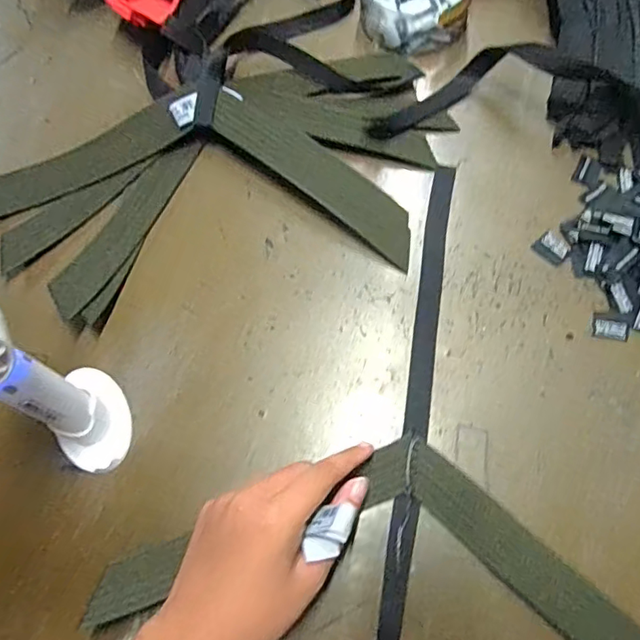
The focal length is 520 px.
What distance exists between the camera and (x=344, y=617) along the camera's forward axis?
1.008 ft

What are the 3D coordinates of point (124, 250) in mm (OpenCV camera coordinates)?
(-147, -53, 409)

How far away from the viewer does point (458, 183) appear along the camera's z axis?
1.326 ft

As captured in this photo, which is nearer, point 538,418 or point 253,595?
point 253,595

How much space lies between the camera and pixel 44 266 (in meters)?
0.412

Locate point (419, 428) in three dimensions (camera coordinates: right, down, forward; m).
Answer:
(0.066, 0.071, 0.339)

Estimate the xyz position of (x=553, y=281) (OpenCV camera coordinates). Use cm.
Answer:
(17.0, -2.8, 36.8)

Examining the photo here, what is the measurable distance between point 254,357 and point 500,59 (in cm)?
31.1

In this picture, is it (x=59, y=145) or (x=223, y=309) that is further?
(x=59, y=145)

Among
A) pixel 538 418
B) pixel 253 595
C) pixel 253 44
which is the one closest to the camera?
pixel 253 595

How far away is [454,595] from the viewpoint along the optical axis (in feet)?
1.000

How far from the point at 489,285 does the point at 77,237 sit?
1.033 feet

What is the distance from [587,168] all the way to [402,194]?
148 millimetres

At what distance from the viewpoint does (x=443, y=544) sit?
314 millimetres

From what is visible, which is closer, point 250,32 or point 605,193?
point 605,193

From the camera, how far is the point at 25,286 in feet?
1.350

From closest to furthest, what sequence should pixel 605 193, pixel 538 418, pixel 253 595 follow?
pixel 253 595, pixel 538 418, pixel 605 193

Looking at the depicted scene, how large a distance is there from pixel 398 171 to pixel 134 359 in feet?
0.804

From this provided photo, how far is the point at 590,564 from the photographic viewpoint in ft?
0.986

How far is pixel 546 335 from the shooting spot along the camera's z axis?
353mm

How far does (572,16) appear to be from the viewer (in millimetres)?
412

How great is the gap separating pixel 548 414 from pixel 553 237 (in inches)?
5.27

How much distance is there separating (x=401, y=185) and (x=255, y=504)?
0.261 m
